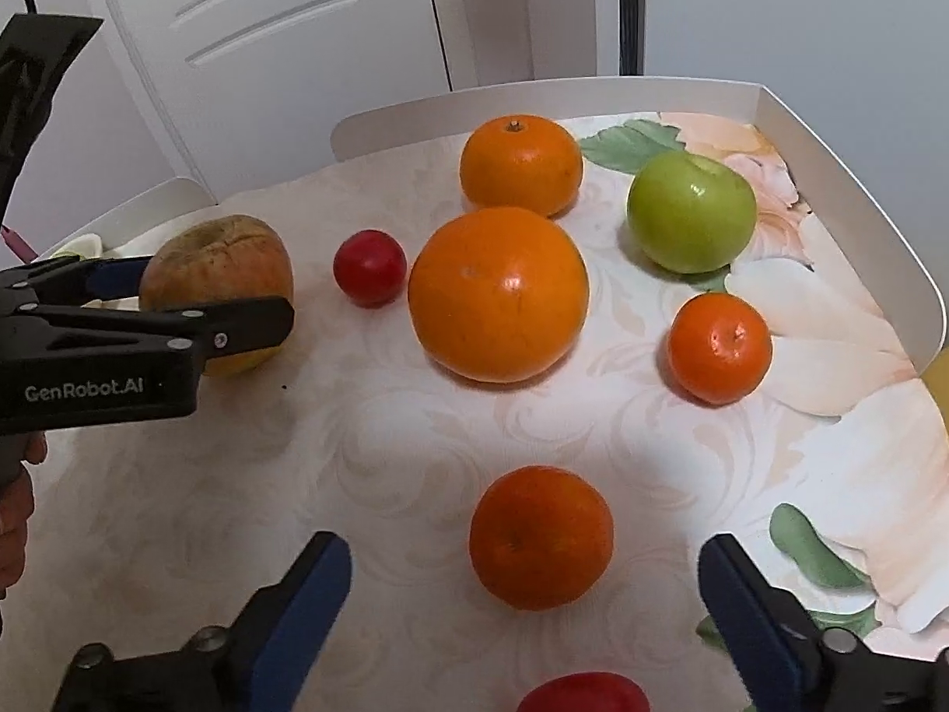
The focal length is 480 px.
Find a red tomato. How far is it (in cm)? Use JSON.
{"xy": [369, 268], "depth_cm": 18.2}
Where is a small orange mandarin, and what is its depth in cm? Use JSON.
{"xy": [541, 537], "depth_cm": 11.3}
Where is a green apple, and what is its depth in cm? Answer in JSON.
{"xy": [691, 212], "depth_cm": 15.7}
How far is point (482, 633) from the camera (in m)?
0.130
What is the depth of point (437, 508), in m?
0.150
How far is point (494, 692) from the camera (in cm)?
12.0
